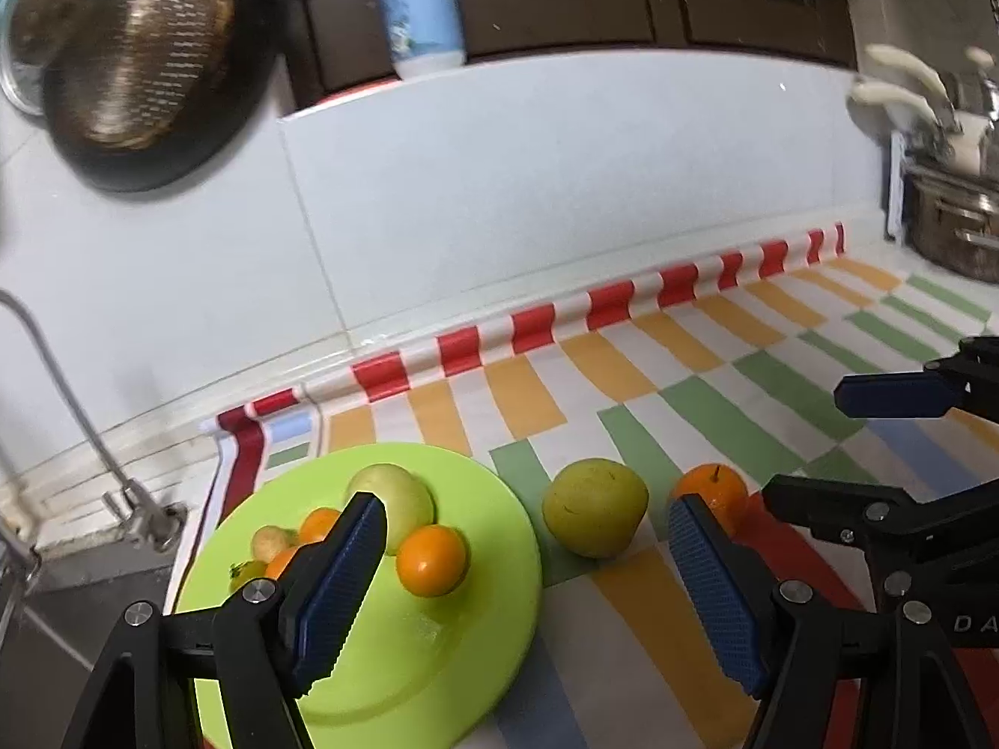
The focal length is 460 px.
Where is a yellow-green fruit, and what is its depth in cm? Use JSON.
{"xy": [596, 503], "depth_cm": 19.9}
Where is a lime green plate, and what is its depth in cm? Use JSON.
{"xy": [421, 669], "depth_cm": 17.5}
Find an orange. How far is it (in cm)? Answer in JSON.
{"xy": [433, 557], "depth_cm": 20.1}
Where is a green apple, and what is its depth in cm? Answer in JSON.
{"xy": [404, 496], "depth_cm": 22.7}
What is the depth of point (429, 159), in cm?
32.4
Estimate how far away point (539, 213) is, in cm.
37.3
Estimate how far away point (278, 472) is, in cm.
32.3
